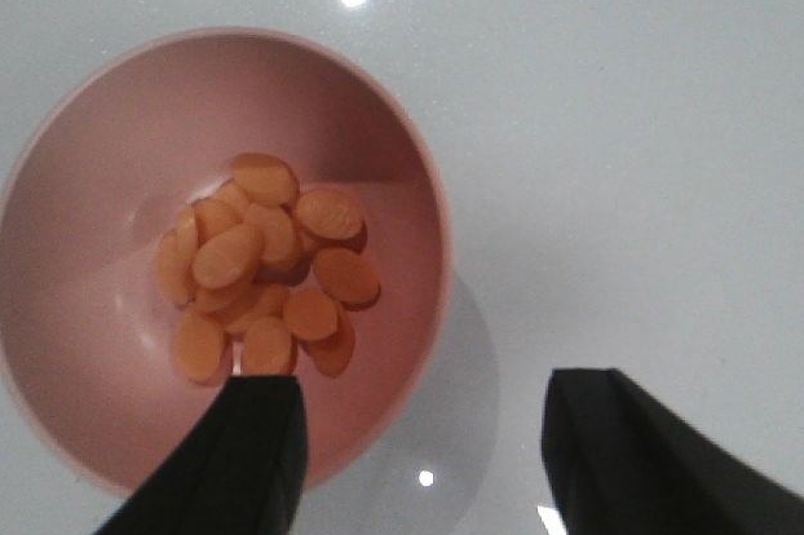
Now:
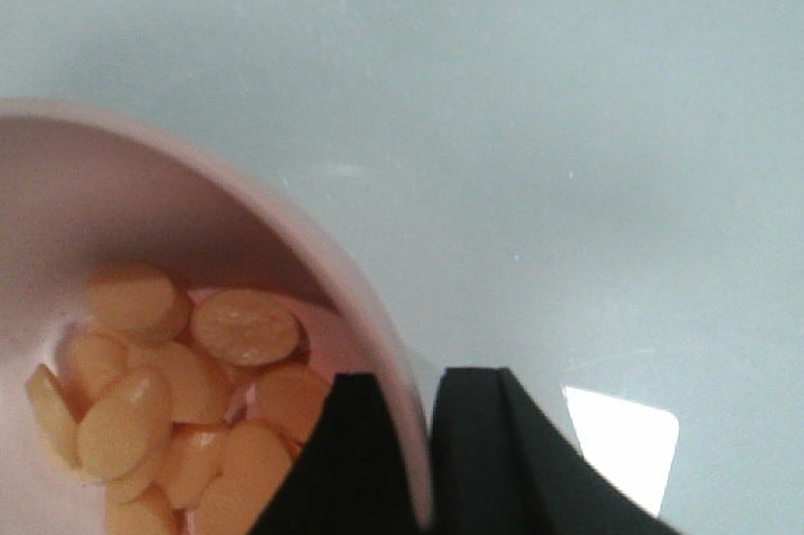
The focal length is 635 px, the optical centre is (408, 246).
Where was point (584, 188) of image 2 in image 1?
[505, 112]
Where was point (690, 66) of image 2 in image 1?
[579, 24]
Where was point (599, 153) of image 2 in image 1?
[514, 86]
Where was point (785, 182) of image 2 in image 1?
[653, 105]
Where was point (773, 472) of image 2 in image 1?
[665, 334]
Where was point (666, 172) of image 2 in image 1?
[565, 100]
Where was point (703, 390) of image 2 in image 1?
[604, 268]
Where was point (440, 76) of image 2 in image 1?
[394, 33]
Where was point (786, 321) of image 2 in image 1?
[663, 210]
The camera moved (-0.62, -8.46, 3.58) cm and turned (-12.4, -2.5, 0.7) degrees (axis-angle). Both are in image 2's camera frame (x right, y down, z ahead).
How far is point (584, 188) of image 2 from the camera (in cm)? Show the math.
Match in image 1: (505, 112)
Lens distortion: small
Corrected for the turn = (505, 112) rotated by (12.4, 2.5, -0.7) degrees = (539, -44)
Parallax in y = -44 − 188 = -232 px
Pixels from centre = -44 − 246 = -290 px
Depth = (focal length × move down − pixels from centre × move ahead) ÷ parallax = (635 × (-8.46) − (-290) × 3.58) ÷ (-232) = (-5372.1 − (-1038.2)) ÷ (-232) = -4333.9 ÷ (-232) = 18.7 cm
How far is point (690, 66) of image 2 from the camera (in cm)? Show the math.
Match in image 1: (579, 24)
Lens distortion: small
Corrected for the turn = (579, 24) rotated by (12.4, 2.5, -0.7) degrees = (626, -153)
Parallax in y = -153 − 66 = -219 px
Pixels from centre = -153 − 246 = -399 px
Depth = (focal length × move down − pixels from centre × move ahead) ÷ parallax = (635 × (-8.46) − (-399) × 3.58) ÷ (-219) = (-5372.1 − (-1428.42)) ÷ (-219) = -3943.68 ÷ (-219) = 18.0 cm
